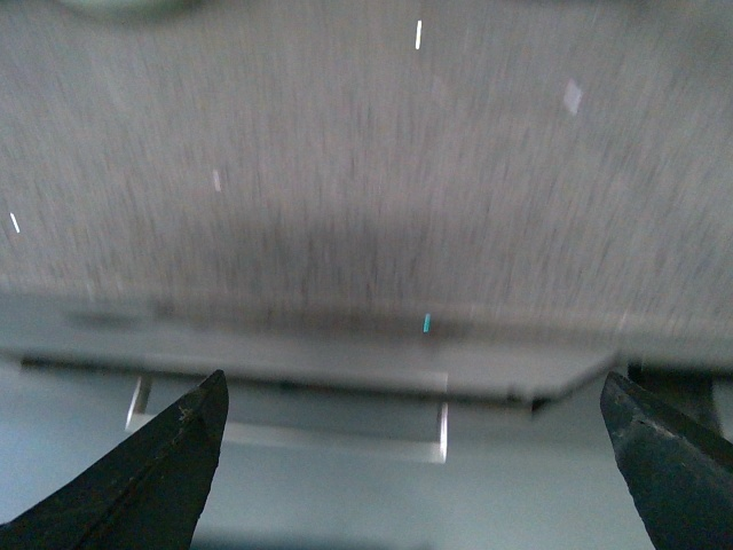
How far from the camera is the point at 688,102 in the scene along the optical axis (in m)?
0.263

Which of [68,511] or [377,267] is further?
[377,267]

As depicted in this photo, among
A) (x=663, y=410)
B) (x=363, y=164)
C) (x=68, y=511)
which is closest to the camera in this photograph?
(x=68, y=511)

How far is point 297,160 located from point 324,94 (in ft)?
0.186

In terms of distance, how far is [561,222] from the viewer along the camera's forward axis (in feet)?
0.735

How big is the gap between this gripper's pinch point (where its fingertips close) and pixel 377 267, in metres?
0.119

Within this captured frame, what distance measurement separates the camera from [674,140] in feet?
0.816

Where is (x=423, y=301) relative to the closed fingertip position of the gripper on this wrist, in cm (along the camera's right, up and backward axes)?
(1.8, 1.3, -10.7)

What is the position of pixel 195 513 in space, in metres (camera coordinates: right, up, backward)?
(-0.033, -0.045, -0.087)

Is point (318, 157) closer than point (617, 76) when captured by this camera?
Yes

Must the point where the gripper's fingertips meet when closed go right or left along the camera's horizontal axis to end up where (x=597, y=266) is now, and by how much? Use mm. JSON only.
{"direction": "right", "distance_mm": 100}

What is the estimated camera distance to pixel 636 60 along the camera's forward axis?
284mm

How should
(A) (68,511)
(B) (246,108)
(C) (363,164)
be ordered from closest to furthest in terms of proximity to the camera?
(A) (68,511) < (C) (363,164) < (B) (246,108)

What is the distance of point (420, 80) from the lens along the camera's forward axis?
28.2 centimetres

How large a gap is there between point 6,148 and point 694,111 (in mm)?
393

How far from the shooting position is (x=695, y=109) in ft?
0.852

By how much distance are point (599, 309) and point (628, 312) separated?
13 millimetres

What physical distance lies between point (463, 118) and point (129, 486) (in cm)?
24.9

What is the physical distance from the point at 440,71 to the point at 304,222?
0.464 feet

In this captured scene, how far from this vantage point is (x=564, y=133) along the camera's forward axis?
0.836 feet

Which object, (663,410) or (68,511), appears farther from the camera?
(663,410)

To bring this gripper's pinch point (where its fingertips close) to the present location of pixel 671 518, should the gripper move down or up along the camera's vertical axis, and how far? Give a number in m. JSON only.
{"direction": "down", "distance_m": 0.019}

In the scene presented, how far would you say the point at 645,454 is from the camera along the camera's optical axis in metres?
0.085

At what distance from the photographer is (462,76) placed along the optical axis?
0.283 meters

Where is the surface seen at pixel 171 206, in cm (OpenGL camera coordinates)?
(-10.0, 3.8, -23.2)

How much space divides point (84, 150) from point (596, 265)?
0.906 feet

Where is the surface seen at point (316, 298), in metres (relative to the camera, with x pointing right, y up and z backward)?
(-0.023, -0.008, -0.209)
